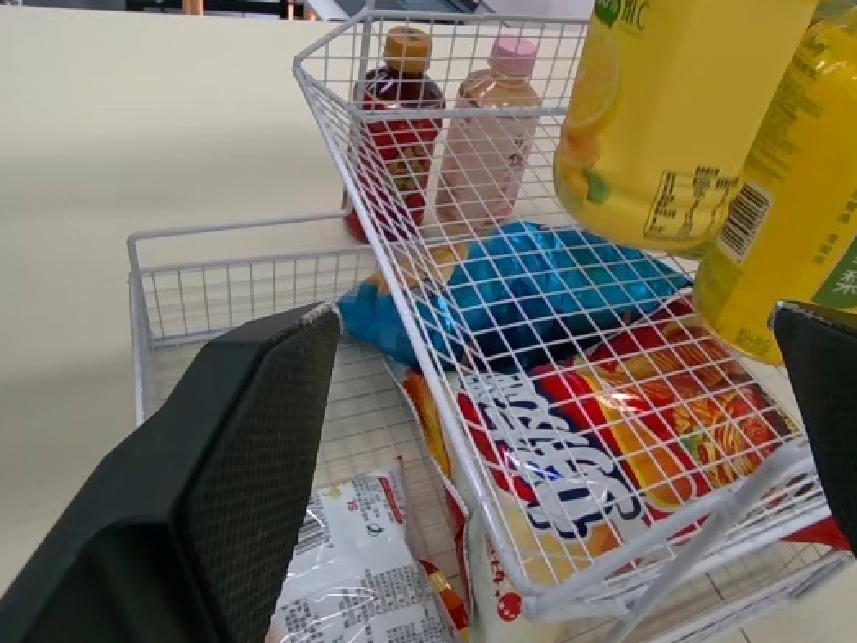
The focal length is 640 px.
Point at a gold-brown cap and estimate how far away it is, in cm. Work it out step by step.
Pixel: (408, 46)
Endpoints: (384, 46), (429, 52)
Size in pixels = √((429 - 384)² + (52 - 46)²) = 45 px
Actual size ≈ 2.7 cm
Depth = focal length × actual size / size in pixels = 640 × 2.7 / 45 = 38.4 cm
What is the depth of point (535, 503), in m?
0.250
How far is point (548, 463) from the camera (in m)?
0.260
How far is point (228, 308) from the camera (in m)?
0.388
